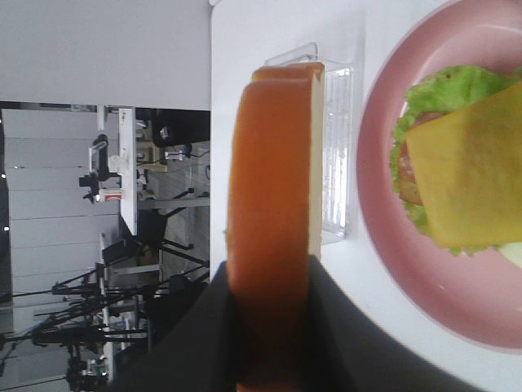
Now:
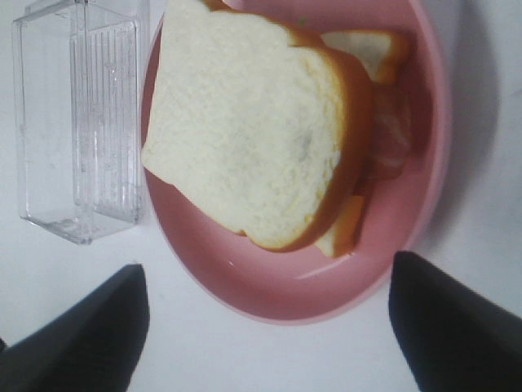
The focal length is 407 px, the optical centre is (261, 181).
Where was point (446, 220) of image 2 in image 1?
out of view
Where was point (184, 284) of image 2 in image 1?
[390, 296]
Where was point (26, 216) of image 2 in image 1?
hidden
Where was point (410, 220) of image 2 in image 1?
out of view
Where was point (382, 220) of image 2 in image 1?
out of view
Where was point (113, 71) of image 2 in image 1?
[330, 108]
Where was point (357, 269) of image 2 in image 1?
out of view
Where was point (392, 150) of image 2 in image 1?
out of view
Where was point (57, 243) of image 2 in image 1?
hidden
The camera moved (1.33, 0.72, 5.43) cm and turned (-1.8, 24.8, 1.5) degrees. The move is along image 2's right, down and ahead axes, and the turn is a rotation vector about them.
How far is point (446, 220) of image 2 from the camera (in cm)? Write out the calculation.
Same point in image 1: out of view, so can't triangulate
Depth by eye: about 18.4 cm
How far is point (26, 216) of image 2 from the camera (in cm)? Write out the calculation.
Same point in image 1: hidden, so can't triangulate
Depth by eye: about 40.3 cm
